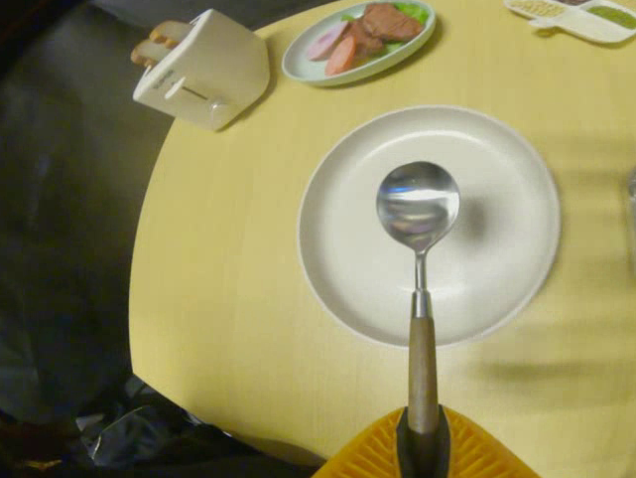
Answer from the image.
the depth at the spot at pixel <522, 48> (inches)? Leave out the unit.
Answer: 9.9
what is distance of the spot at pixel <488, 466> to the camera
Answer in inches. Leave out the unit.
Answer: 2.6
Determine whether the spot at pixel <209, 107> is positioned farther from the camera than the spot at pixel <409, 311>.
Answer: Yes.
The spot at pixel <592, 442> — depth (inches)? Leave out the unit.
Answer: 5.0
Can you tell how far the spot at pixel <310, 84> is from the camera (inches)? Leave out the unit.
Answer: 14.5
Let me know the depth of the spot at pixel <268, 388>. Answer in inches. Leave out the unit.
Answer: 11.7
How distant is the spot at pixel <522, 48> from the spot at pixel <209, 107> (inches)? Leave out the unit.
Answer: 15.5
